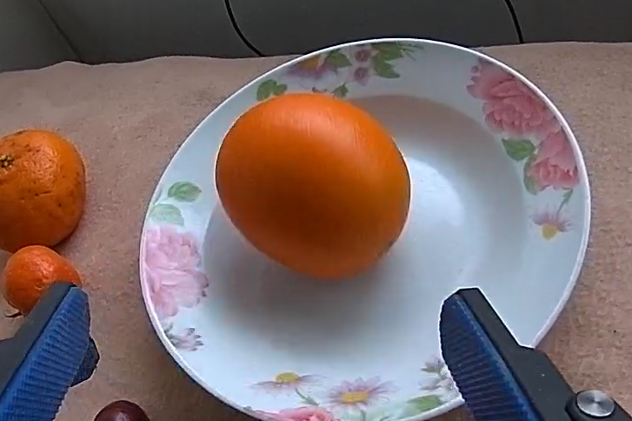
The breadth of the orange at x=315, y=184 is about 7.1 centimetres.
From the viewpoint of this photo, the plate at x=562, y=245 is 15.5 centimetres away.
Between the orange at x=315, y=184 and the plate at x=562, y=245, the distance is 8.6 centimetres.
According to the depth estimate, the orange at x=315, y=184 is 17.0 centimetres from the camera.
